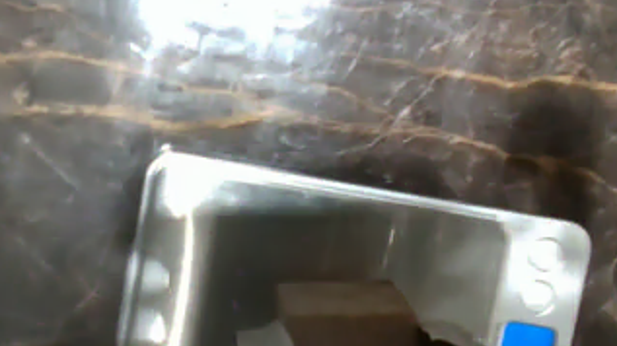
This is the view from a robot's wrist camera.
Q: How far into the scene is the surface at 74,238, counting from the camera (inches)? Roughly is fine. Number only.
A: 10
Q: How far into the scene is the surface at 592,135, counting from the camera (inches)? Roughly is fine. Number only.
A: 11
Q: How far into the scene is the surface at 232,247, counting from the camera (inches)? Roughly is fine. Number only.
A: 10
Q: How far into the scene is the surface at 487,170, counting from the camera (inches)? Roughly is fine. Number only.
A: 10
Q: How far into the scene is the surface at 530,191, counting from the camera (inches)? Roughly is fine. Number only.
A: 11
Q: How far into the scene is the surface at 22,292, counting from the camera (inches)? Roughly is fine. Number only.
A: 10
